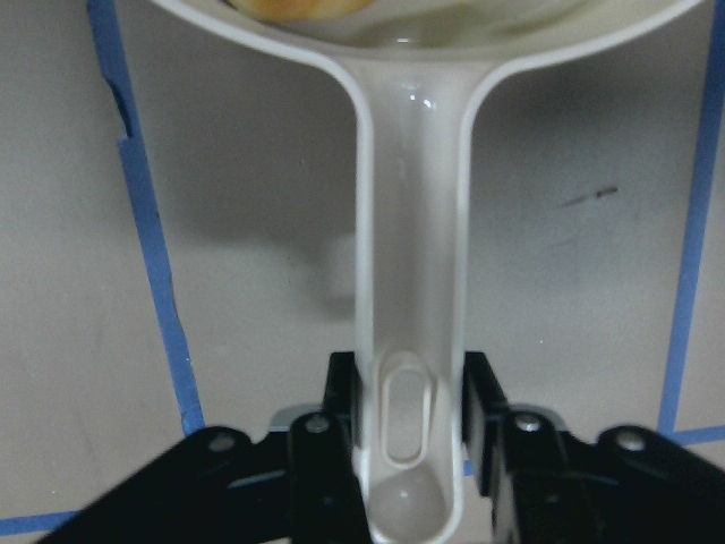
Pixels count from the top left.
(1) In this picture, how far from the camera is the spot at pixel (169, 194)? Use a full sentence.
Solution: The camera sees the spot at pixel (169, 194) at a depth of 21.1 cm.
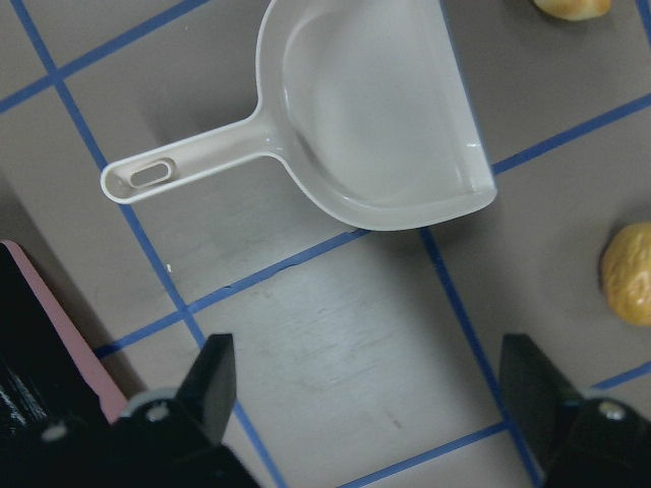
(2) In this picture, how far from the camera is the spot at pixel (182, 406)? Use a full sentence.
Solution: The camera sees the spot at pixel (182, 406) at a depth of 10.0 cm.
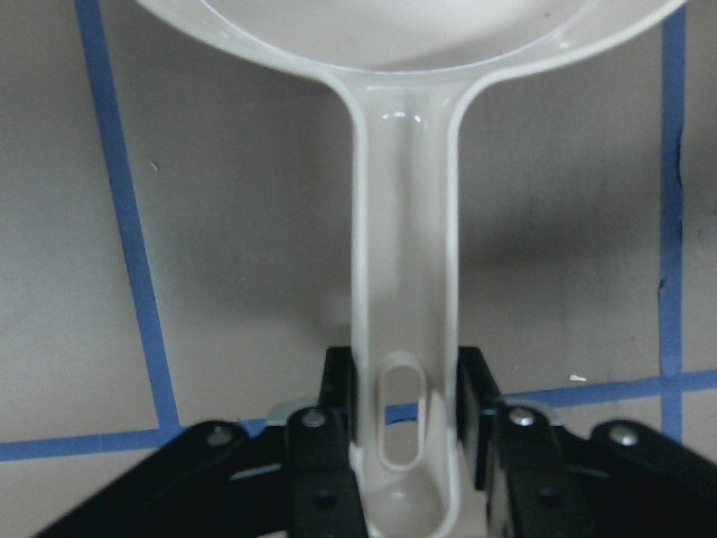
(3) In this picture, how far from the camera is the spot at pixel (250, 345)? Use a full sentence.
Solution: The camera sees the spot at pixel (250, 345) at a depth of 24.1 cm.
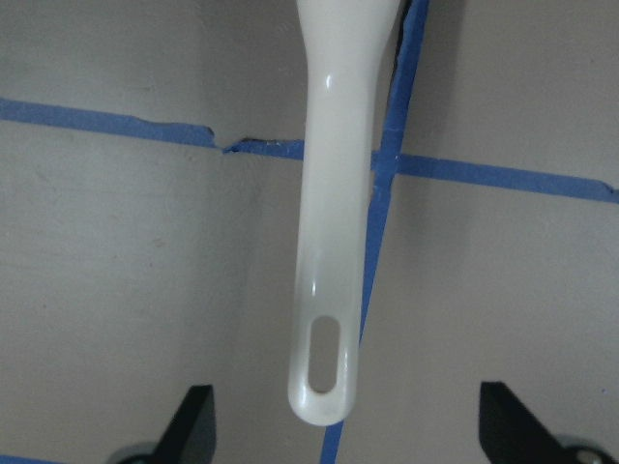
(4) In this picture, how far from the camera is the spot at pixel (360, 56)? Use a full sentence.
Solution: The camera sees the spot at pixel (360, 56) at a depth of 14.4 cm.
